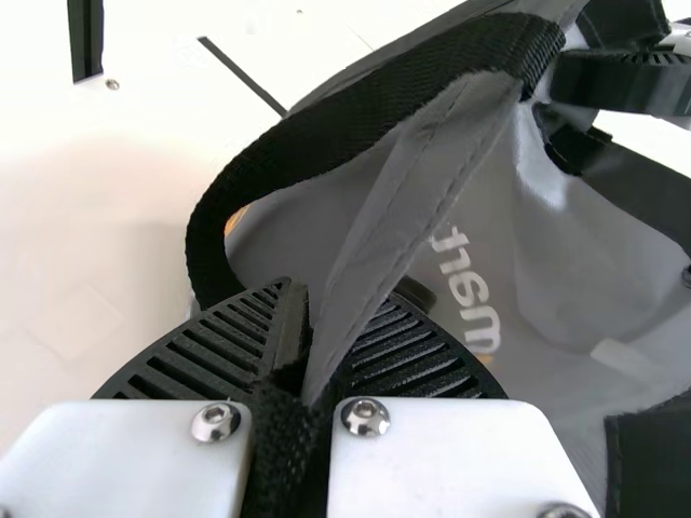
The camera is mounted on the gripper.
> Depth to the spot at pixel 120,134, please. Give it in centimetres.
about 48.7 cm
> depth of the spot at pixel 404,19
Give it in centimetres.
about 75.8 cm
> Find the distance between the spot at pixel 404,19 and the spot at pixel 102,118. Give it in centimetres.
about 54.5 cm
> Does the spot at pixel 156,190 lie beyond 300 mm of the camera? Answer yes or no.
yes
